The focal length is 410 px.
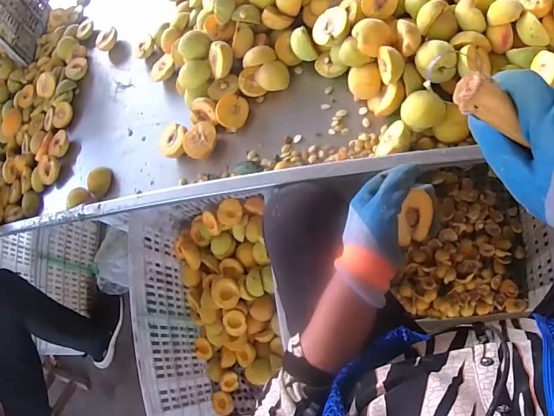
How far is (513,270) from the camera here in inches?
31.39

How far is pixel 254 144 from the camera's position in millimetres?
677

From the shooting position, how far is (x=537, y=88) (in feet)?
0.613

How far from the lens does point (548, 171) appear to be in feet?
0.624

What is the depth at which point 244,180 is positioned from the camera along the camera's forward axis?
1.963 feet

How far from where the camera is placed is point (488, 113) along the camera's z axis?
20.0cm

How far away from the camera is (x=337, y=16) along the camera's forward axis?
0.572 metres

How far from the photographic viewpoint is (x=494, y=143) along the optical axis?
22.4 centimetres

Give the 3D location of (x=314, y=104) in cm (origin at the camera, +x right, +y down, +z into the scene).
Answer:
(5.7, -16.8, 65.6)

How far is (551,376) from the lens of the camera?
0.231 metres

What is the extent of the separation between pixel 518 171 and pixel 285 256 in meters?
0.365

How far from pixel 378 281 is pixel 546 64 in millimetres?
362

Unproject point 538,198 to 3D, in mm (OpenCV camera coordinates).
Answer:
(154, -6, 205)

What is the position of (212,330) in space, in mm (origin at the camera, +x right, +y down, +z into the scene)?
(-172, 281, 942)
